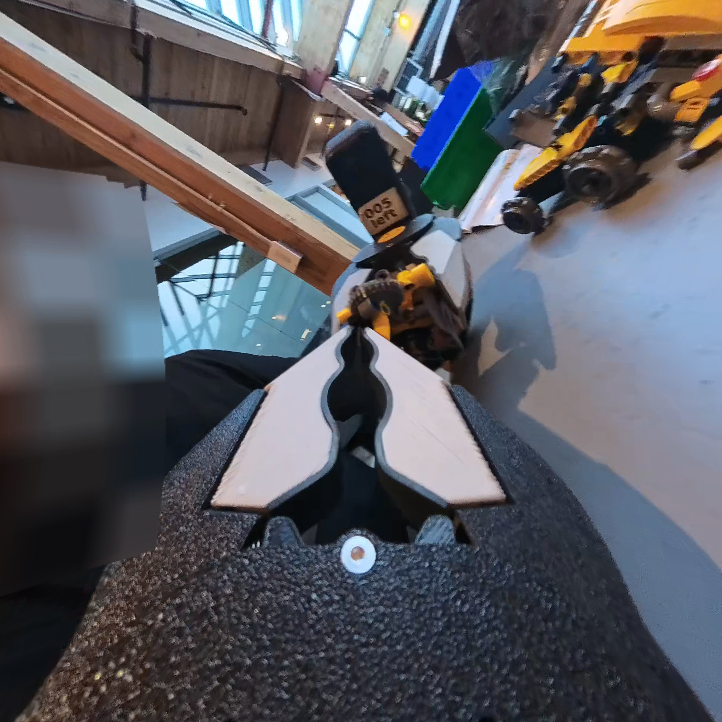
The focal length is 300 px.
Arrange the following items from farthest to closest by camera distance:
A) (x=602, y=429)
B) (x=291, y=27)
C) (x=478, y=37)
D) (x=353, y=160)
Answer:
(x=291, y=27) → (x=478, y=37) → (x=353, y=160) → (x=602, y=429)

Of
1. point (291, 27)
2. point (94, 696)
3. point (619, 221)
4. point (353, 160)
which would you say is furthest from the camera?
point (291, 27)

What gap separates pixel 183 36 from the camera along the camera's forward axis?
262.1cm

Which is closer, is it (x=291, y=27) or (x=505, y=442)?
(x=505, y=442)

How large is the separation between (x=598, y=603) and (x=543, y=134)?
12.65 inches

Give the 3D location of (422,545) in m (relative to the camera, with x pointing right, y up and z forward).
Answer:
(0.011, -0.032, 0.053)

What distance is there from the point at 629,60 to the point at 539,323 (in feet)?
0.469

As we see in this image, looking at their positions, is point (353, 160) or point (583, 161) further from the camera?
point (353, 160)

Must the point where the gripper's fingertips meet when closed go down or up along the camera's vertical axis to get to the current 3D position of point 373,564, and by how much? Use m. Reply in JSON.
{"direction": "down", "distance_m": 0.049}

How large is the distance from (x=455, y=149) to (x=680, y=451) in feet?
2.251

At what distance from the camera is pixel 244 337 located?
331.7cm

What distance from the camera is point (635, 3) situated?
154mm

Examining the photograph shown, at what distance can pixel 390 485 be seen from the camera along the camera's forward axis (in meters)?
0.071

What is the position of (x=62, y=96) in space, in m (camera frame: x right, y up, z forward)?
(-1.015, 0.902, 1.031)

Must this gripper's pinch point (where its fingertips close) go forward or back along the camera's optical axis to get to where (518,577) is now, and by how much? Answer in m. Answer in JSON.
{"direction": "back", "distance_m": 0.104}

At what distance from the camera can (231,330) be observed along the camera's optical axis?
3.300 metres

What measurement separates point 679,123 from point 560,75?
29.8cm

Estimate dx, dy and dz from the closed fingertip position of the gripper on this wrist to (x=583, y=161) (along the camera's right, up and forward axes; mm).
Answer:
(136, 107, 31)

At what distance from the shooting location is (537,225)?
25.9cm

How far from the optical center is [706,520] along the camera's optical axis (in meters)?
0.083

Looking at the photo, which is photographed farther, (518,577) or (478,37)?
(478,37)

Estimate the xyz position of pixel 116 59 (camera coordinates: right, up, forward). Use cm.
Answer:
(-200.3, 246.9, 248.5)

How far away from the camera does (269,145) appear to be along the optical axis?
4875 millimetres

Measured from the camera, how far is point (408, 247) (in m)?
0.236

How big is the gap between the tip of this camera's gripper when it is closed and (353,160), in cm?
16.1

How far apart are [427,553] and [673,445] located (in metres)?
0.101

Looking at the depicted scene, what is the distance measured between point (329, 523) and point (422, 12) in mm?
7561
